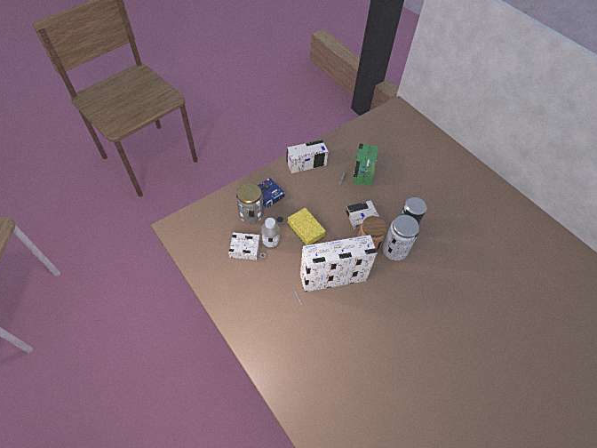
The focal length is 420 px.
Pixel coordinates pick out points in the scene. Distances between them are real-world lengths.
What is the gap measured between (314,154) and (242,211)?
1.093ft

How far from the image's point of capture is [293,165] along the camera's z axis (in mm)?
1467

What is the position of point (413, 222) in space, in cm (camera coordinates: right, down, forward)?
(33.2, -0.4, 122.6)

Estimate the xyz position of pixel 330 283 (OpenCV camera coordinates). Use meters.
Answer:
(0.092, 0.172, 1.234)

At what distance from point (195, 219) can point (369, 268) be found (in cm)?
58.1

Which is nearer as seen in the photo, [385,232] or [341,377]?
[341,377]

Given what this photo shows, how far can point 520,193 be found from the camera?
1.490 m

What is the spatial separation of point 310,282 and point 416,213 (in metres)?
0.382

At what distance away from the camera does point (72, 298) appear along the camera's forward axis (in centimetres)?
201.8

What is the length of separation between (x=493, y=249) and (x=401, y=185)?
361 mm

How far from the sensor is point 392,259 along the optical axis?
1.312 meters

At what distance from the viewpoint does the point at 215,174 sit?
247.2 cm

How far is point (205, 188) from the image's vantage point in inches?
95.10

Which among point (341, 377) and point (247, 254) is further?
point (247, 254)

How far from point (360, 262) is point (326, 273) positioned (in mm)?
97

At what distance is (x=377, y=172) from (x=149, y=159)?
5.089 feet

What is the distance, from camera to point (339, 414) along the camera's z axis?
107.0 centimetres

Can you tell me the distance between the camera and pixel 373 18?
2265mm

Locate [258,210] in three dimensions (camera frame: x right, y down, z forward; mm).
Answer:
(-124, -43, 1328)

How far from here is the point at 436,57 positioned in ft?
4.930
